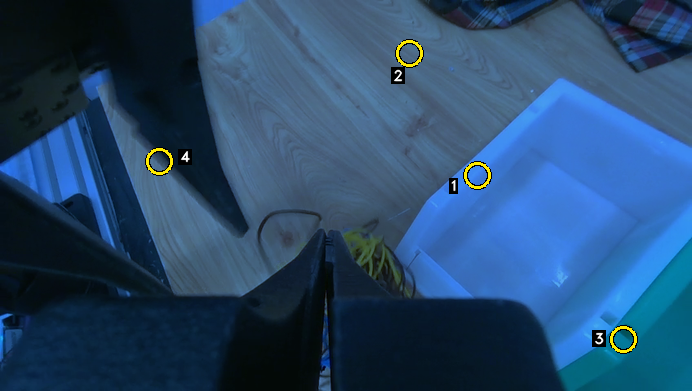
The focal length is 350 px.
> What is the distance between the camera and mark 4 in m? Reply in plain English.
The distance between the lens and mark 4 is 0.391 m.
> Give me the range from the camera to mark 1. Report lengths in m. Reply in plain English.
Mark 1 sits 0.238 m from the camera.
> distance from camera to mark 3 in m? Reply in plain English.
From where the picture was taken, mark 3 is about 0.182 m away.
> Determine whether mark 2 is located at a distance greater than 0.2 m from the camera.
Yes.
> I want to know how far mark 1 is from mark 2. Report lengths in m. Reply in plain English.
Mark 1 and mark 2 are 0.216 m apart.
